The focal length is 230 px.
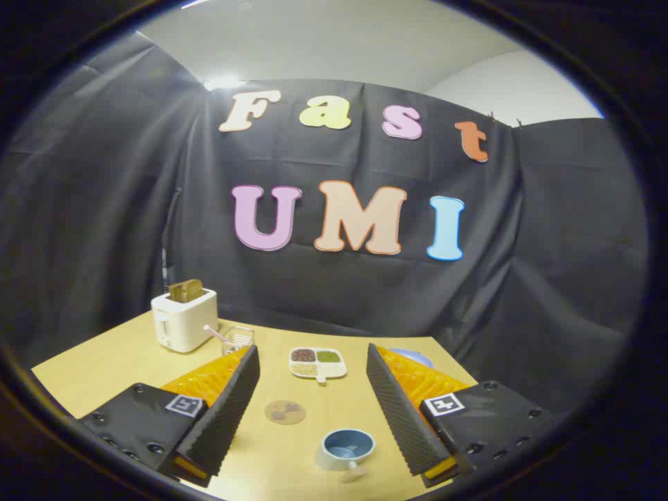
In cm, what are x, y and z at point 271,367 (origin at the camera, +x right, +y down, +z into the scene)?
(-15.3, 33.7, 48.5)

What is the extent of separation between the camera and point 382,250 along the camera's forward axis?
852 millimetres

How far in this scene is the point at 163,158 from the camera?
27.66 inches

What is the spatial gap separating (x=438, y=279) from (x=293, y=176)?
2.426 feet

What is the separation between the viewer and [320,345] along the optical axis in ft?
2.086

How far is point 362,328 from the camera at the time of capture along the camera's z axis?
860mm

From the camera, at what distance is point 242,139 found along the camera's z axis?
824 mm

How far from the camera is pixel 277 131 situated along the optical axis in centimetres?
82.3

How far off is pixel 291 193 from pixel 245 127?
0.437 m

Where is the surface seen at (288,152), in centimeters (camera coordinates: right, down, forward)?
(-17.8, -46.0, 83.1)

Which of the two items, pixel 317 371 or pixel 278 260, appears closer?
pixel 317 371

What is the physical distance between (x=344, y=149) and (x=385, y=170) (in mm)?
190

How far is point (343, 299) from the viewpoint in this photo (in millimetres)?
858

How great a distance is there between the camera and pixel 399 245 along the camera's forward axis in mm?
851

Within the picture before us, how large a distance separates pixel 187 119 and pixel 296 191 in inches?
28.45

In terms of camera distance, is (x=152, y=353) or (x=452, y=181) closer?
(x=152, y=353)

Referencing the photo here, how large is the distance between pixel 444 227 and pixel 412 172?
0.284 metres

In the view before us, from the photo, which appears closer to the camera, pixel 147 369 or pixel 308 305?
pixel 147 369

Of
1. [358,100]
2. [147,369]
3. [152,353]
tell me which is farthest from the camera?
[358,100]

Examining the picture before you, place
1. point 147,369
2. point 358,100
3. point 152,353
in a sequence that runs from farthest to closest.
point 358,100 > point 152,353 > point 147,369

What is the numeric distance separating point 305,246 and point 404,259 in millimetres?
386

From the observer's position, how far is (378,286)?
85.5 cm

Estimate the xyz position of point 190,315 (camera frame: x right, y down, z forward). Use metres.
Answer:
(-0.352, 0.181, 0.458)
